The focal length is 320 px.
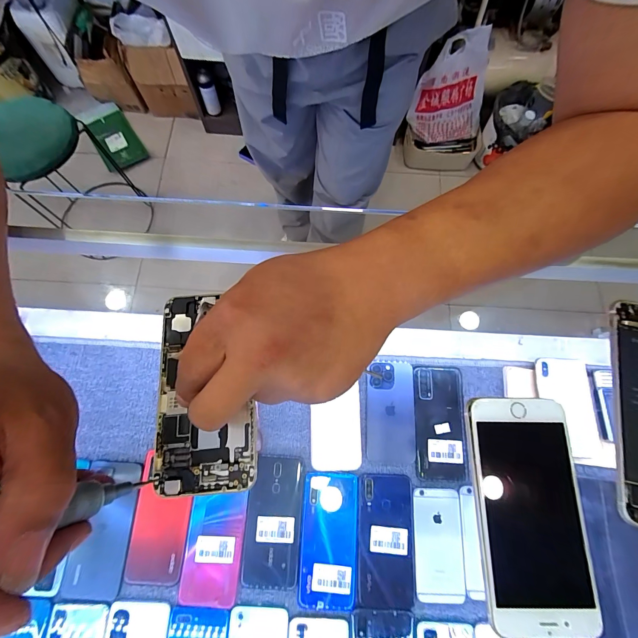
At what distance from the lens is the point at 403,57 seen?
1.739ft

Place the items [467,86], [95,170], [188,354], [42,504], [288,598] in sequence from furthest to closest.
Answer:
[95,170] → [467,86] → [288,598] → [188,354] → [42,504]

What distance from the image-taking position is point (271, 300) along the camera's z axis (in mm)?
170

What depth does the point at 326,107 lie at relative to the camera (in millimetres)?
636

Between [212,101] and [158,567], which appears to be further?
[212,101]

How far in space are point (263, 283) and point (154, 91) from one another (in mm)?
1570

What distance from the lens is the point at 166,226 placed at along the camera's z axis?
129.2 cm

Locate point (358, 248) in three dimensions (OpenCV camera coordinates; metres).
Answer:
(0.024, -0.043, 0.196)

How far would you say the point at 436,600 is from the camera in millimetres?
421

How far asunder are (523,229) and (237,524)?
1.558ft

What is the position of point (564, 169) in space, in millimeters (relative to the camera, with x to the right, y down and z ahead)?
(156, -95, 206)

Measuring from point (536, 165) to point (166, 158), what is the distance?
1.50 meters

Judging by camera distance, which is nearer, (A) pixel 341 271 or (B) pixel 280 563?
(A) pixel 341 271

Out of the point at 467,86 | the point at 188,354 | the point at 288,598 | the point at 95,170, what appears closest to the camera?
the point at 188,354

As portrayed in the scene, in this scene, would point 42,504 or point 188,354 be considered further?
point 188,354

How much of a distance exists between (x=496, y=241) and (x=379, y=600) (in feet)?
1.53

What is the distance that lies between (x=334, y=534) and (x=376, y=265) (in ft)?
1.35

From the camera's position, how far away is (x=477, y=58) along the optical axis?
111.8 cm

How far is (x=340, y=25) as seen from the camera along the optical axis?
259 millimetres

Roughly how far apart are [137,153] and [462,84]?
1292mm

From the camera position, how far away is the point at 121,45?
1163mm

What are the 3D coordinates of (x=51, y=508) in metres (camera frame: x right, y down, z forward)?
(-0.110, 0.078, 0.134)

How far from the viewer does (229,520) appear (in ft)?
1.45
